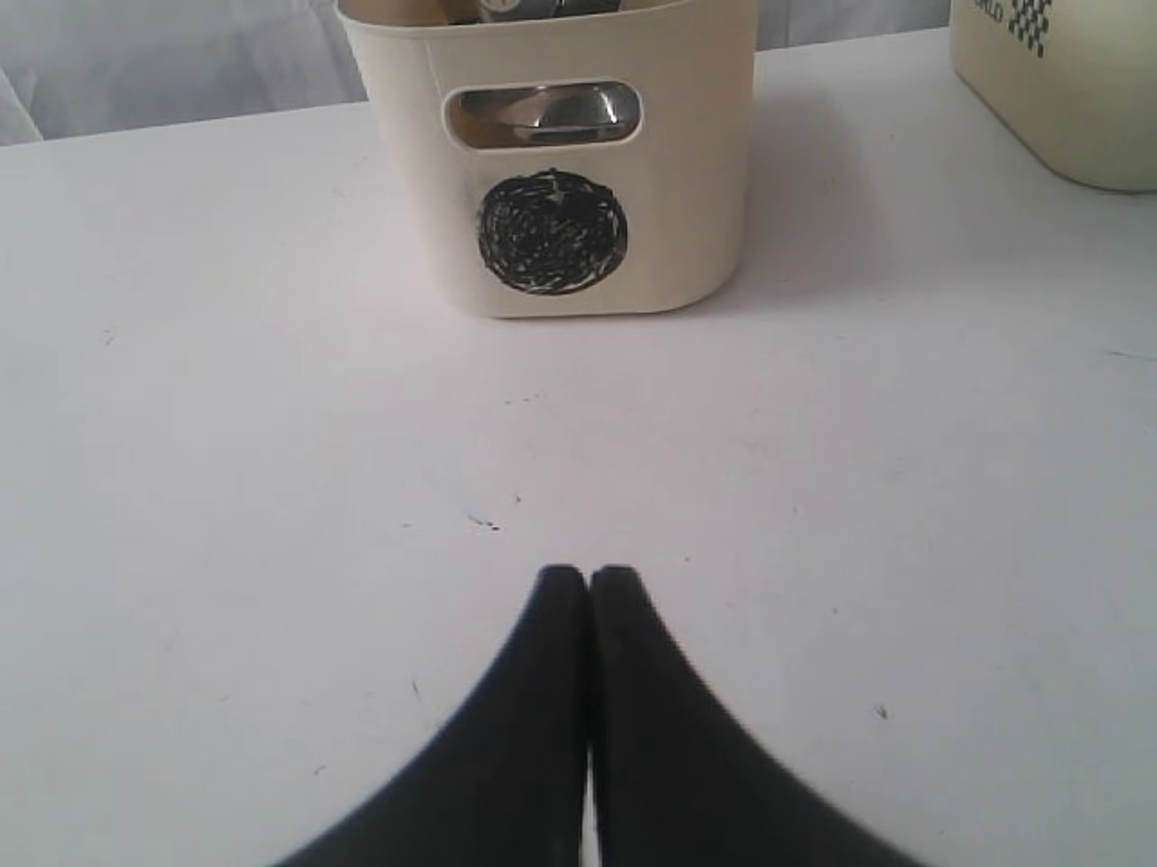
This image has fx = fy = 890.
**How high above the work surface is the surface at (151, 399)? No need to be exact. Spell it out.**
zero centimetres

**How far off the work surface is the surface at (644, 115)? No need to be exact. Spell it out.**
ten centimetres

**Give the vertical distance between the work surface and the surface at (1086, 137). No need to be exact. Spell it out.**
three centimetres

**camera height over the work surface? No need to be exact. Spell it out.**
twenty-four centimetres

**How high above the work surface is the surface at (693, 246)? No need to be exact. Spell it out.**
four centimetres

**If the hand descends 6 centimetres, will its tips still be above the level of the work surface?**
yes

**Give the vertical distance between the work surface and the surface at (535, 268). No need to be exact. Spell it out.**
three centimetres

